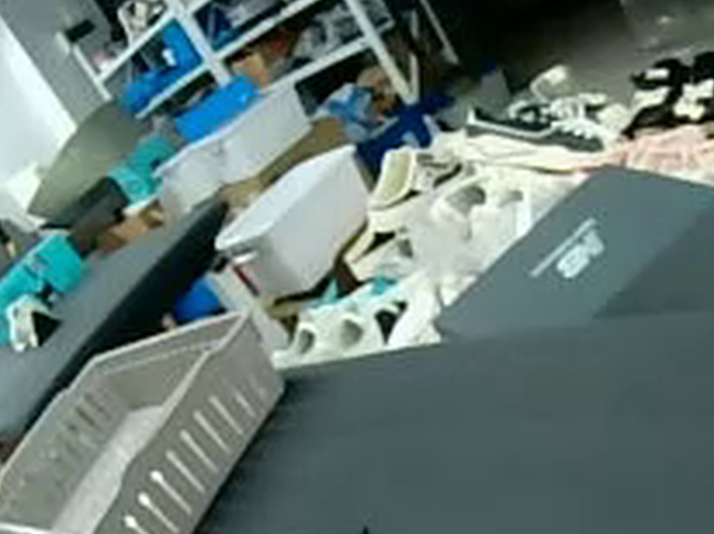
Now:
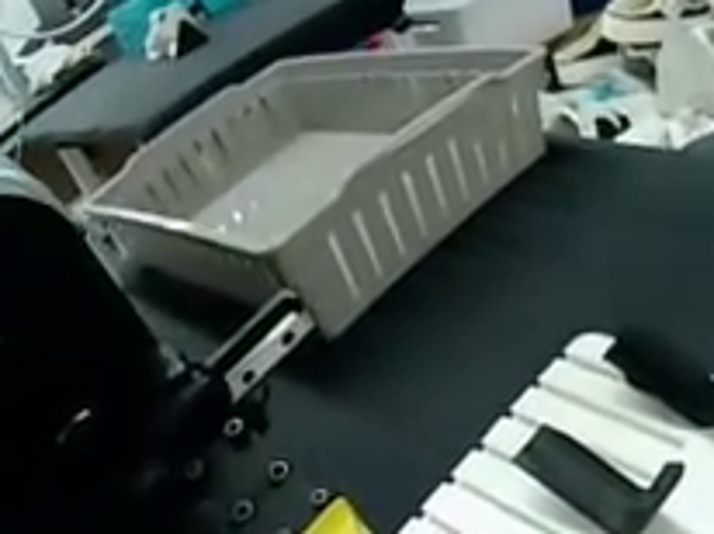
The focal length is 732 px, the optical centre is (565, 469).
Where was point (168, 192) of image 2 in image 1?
[28, 500]
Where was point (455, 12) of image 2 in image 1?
[264, 236]
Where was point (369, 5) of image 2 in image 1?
[184, 257]
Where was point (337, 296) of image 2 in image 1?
out of view
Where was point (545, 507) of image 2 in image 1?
out of view
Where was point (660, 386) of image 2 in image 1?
out of view
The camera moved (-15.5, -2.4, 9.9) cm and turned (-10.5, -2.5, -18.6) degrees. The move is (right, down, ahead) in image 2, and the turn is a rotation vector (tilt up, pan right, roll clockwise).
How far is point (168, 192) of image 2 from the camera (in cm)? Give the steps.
Match in image 1: (28, 500)
Lens distortion: too large to triangulate
Depth ≈ 55.9 cm
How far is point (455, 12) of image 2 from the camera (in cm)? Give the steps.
Match in image 1: (264, 236)
Lens distortion: too large to triangulate
Depth ≈ 137.5 cm
